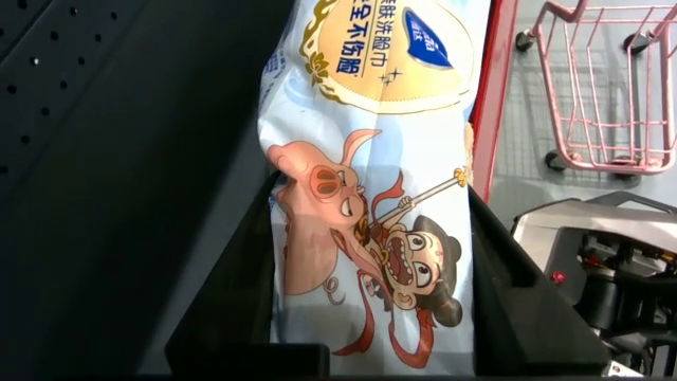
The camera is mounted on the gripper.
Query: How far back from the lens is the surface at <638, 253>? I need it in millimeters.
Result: Approximately 774 millimeters.
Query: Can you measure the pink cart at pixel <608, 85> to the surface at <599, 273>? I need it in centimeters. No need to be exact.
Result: Approximately 76 centimeters.
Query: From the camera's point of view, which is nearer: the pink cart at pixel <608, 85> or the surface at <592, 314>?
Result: The surface at <592, 314>.
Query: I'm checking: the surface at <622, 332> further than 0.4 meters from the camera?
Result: Yes.
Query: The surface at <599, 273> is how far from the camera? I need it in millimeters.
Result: Approximately 783 millimeters.
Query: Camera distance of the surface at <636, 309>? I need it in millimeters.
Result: Approximately 738 millimeters.
